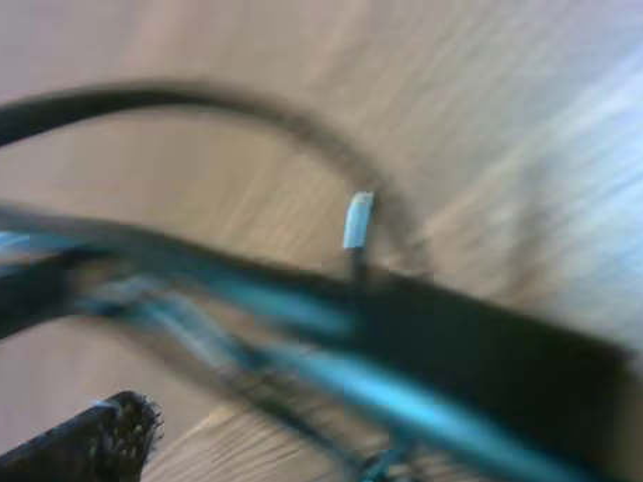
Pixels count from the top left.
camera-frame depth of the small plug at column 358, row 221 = 22.7 centimetres
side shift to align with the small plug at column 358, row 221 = left 1.4 centimetres
